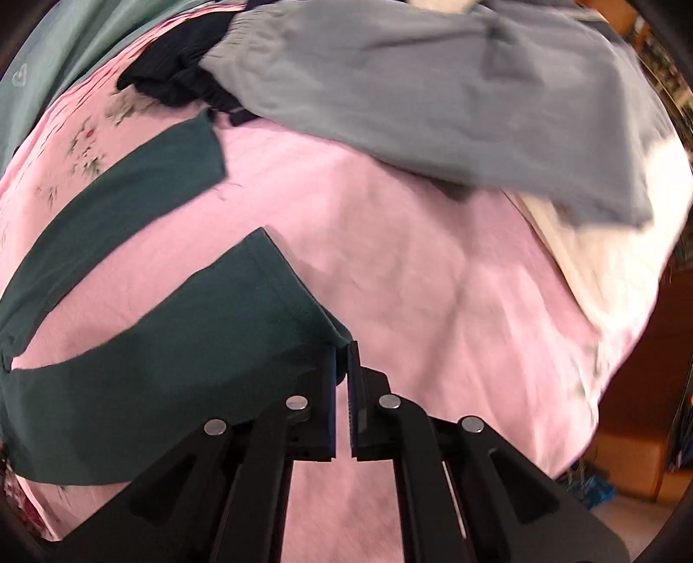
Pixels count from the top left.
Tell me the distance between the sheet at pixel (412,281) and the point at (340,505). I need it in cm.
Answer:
13.9 cm
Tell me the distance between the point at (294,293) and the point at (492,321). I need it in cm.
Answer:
11.8 cm
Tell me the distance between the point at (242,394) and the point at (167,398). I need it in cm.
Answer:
5.6 cm
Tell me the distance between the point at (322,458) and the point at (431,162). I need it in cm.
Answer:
18.5 cm
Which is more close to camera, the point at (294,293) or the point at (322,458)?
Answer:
the point at (322,458)
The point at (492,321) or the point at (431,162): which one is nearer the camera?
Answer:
the point at (492,321)
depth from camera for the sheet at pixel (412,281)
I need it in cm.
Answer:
15.4 cm
